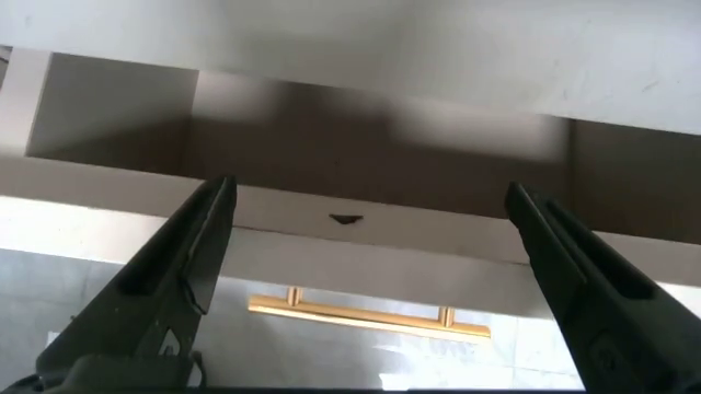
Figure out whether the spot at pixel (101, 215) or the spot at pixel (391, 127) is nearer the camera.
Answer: the spot at pixel (101, 215)
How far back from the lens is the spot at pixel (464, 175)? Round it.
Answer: around 30 cm
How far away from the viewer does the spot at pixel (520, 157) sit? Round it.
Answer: around 31 cm
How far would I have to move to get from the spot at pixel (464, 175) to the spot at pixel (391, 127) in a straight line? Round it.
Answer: around 7 cm
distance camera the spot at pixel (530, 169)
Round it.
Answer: around 30 cm
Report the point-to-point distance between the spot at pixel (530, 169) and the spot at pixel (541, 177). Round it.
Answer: around 1 cm
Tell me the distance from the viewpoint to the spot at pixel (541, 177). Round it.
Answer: around 30 cm
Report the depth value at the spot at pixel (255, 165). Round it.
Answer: around 29 cm
